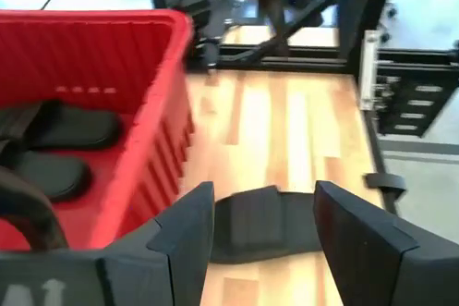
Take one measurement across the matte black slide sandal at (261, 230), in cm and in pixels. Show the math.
True size ≈ 9.2 cm
Edges: (255, 189), (266, 259)
Size in the image = √((266 − 255)² + (259 − 189)²) = 71 px
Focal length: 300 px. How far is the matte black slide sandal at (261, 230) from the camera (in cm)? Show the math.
Depth = focal length × true size / size in the image = 300 × 9.2 / 71 = 38.9 cm
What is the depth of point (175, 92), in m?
0.383
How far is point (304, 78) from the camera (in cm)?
65.8
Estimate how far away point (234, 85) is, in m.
0.645
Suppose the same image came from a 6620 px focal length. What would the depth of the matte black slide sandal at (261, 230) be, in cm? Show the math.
Depth = focal length × true size / size in the image = 6620 × 9.2 / 71 = 857.8 cm
